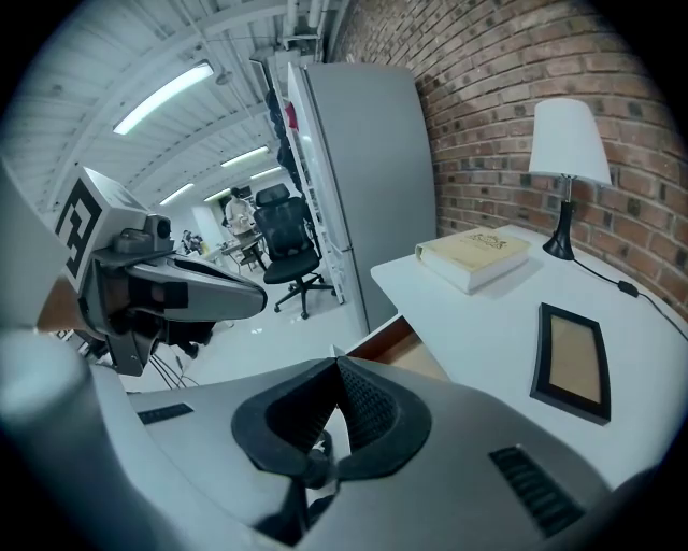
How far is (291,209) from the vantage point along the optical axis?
153.9 cm

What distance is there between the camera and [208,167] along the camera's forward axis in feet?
10.255

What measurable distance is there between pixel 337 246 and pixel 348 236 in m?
0.115

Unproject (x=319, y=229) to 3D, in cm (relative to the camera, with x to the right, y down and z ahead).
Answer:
(-16.9, -34.5, 117.3)

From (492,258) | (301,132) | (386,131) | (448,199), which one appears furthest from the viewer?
(448,199)

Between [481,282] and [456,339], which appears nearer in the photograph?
[456,339]

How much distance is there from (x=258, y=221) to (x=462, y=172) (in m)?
1.692

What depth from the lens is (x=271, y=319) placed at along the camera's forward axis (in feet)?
5.076

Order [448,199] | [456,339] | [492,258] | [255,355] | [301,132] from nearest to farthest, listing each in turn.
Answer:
1. [456,339]
2. [492,258]
3. [301,132]
4. [448,199]
5. [255,355]

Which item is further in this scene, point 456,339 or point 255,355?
point 255,355

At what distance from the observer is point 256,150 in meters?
3.011

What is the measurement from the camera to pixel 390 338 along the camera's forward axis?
17.74 inches

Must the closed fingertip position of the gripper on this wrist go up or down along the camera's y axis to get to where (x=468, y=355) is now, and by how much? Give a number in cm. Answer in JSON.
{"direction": "down", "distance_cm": 4.3}

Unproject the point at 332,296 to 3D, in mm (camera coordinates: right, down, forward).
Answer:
(-100, 201, 1615)

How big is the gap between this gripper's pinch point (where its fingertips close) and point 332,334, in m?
1.178

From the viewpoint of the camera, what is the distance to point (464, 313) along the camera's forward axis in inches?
8.22

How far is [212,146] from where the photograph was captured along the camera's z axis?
95.26 inches

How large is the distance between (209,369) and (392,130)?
2.118 m

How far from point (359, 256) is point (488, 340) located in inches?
25.14

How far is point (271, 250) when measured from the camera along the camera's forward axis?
5.298ft

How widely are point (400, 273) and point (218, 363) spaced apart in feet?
5.546

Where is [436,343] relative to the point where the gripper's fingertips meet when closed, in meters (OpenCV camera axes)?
(0.131, 0.036, 0.082)

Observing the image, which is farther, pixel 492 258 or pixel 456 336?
pixel 492 258

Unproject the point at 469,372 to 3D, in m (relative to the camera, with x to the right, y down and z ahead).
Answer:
(0.143, 0.109, 0.141)

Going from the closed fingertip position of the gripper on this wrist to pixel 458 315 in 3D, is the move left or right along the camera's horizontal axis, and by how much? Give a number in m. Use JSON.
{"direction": "right", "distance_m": 0.181}

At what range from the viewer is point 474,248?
0.273m

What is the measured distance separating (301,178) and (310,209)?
224 mm
